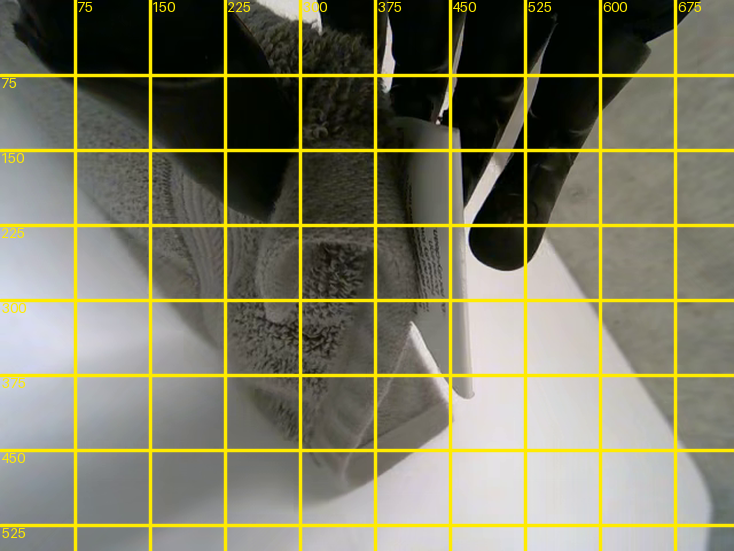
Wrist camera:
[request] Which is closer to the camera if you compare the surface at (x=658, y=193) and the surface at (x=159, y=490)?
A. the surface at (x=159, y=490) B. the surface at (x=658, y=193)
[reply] A. the surface at (x=159, y=490)
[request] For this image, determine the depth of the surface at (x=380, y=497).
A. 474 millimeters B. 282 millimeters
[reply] B. 282 millimeters
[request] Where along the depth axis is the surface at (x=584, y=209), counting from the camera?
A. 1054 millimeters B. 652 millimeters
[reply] B. 652 millimeters
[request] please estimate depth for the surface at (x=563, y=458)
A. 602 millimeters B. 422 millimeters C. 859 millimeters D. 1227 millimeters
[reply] B. 422 millimeters
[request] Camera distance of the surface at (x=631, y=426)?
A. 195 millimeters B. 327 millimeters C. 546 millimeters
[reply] C. 546 millimeters
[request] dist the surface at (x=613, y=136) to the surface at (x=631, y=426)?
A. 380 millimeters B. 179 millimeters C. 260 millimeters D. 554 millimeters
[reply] A. 380 millimeters
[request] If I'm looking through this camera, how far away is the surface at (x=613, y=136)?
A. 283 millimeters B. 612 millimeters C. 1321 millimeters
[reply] B. 612 millimeters
